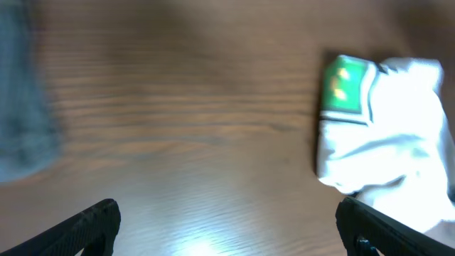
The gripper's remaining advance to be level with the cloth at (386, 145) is 7.1 in.
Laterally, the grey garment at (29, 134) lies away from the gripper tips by 6.9 in left.
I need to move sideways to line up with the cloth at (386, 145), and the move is 7.8 in right.
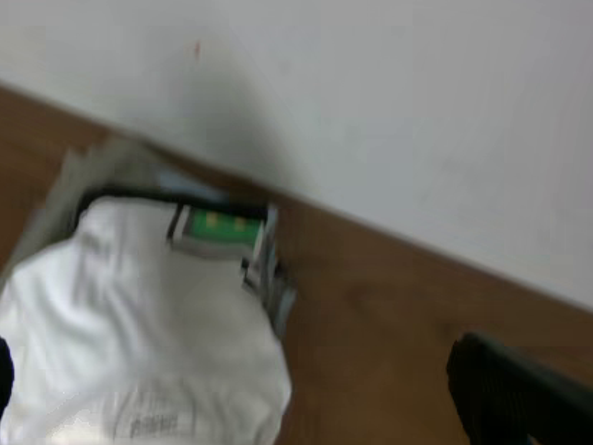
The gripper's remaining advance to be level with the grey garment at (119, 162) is 15.4 in.
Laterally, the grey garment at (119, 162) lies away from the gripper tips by 4.8 in left.
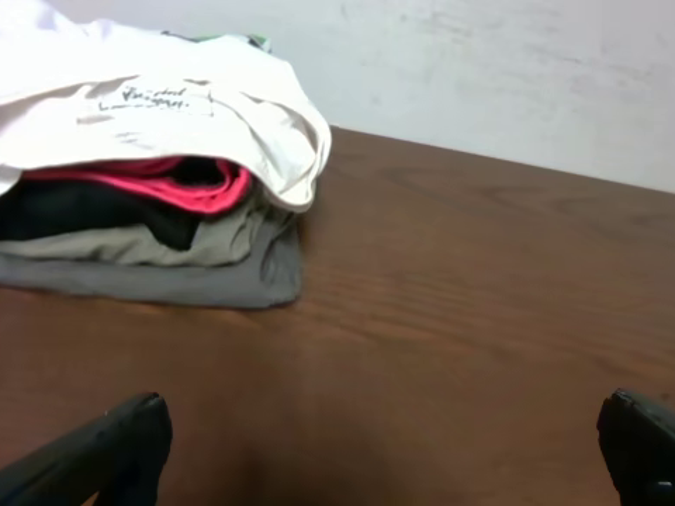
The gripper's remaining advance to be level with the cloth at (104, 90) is 7.4 in.
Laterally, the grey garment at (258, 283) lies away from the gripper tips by 3.3 in left.
